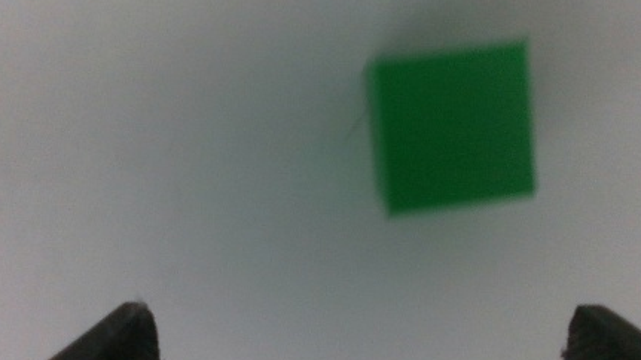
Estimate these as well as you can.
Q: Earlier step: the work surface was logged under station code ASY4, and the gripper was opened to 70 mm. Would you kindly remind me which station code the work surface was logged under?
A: The work surface was logged under station code ASY4.
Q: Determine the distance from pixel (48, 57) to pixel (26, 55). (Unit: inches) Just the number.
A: 0.3
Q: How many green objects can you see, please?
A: Just one
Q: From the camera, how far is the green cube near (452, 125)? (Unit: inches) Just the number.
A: 8.3
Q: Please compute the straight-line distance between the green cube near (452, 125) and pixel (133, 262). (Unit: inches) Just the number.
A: 5.4
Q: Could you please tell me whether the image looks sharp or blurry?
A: Rather blurry
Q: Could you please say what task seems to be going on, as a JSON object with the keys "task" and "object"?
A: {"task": "probably approaching an object to pick it up", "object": "green block"}
